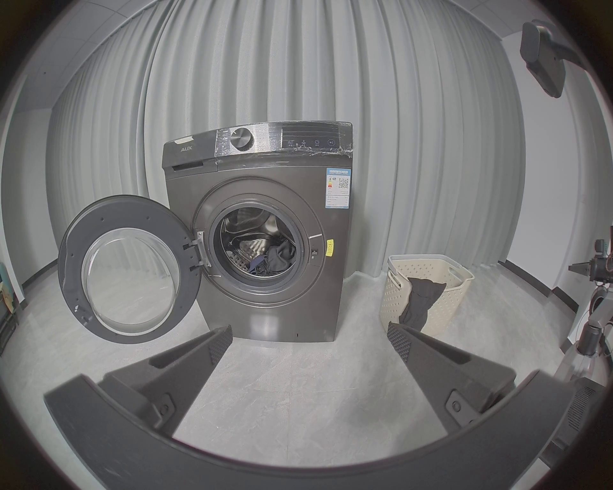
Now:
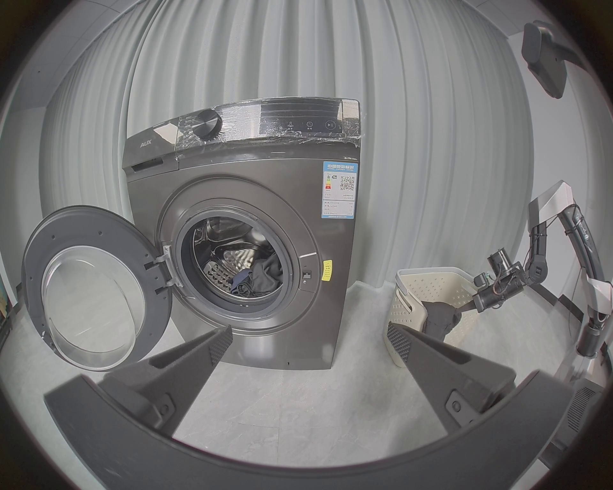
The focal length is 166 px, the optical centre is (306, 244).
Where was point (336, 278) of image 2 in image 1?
[336, 255]
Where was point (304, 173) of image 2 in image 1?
[313, 176]
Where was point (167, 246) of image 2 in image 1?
[200, 232]
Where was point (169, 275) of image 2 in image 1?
[200, 256]
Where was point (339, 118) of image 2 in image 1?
[337, 137]
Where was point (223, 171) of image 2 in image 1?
[254, 173]
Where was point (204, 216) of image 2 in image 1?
[236, 207]
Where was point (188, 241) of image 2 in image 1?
[219, 228]
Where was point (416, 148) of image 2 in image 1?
[408, 151]
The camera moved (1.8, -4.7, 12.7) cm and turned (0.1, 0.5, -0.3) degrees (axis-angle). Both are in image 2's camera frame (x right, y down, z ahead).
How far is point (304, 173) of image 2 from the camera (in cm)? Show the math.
In image 1: (313, 176)
Lens distortion: small
With the camera's turn undone = (313, 176) rotated by (-0.1, -0.5, 0.3) degrees = (312, 176)
Parallax in x = 312 − 304 = 8 px, too small to triangulate
Estimated depth ≈ 29.3 cm
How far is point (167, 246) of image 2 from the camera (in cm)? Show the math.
In image 1: (200, 232)
Lens distortion: too large to triangulate
Estimated depth ≈ 36.5 cm
